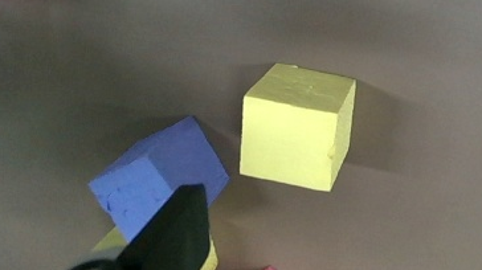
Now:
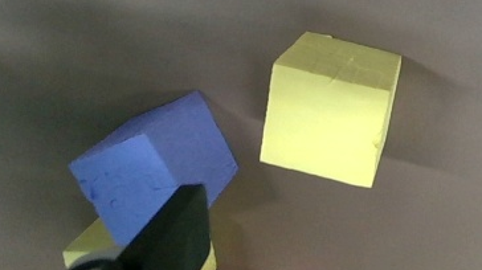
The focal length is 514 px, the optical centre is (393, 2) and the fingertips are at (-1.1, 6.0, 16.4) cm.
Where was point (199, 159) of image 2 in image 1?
[194, 173]
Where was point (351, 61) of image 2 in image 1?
[310, 88]
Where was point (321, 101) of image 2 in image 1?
[283, 124]
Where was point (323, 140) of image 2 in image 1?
[288, 155]
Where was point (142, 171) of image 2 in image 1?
[147, 186]
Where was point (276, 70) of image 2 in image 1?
[246, 101]
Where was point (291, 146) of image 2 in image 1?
[263, 161]
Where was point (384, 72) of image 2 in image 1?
[336, 96]
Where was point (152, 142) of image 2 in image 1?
[154, 161]
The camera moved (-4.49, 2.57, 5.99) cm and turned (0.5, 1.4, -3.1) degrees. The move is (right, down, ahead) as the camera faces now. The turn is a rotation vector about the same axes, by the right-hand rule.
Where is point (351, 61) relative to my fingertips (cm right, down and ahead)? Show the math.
Match in image 1: (310, 88)
Lens distortion: small
Corrected for the turn = (310, 88) rotated by (-0.5, -1.4, 3.1) degrees = (292, 88)
Shift in x = 292 - 351 = -59 px
Pixels from centre = 292 - 393 = -101 px
Depth = (focal length × move right - pixels from centre × move ahead) / shift = (514 × (-4.49) - (-101) × 5.99) / (-59) = (-2307.86 - (-604.99)) / (-59) = -1702.87 / (-59) = 28.9 cm
Right of the camera = (x - centre x) × depth / focal length = (351 - 393) × 28.9 / 514 = -2.4 cm
Down from the camera = (y - centre y) × depth / focal length = (61 - 2) × 28.9 / 514 = 3.3 cm
Offset = (right, down, depth) - fingertips = (-2.4, 3.3, 28.9) - (-1.1, 6.0, 16.4) = (-1.3, -2.7, 12.5) cm
Would closing now pinch that exact spot? no
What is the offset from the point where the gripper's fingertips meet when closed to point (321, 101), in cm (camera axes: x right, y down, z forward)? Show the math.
Match in image 1: (283, 124)
Lens distortion: small
Corrected for the turn = (283, 124) rotated by (-0.5, -1.4, 3.1) degrees = (263, 123)
Shift in x = 263 - 321 = -58 px
Pixels from centre = 263 - 393 = -130 px
Depth = (focal length × move right - pixels from centre × move ahead) / shift = (514 × (-4.49) - (-130) × 5.99) / (-58) = (-2307.86 - (-778.7)) / (-58) = -1529.16 / (-58) = 26.4 cm
Right of the camera = (x - centre x) × depth / focal length = (321 - 393) × 26.4 / 514 = -3.7 cm
Down from the camera = (y - centre y) × depth / focal length = (101 - 2) × 26.4 / 514 = 5.1 cm
Offset = (right, down, depth) - fingertips = (-3.7, 5.1, 26.4) - (-1.1, 6.0, 16.4) = (-2.6, -0.9, 10.0) cm
Would closing now pinch that exact spot? no
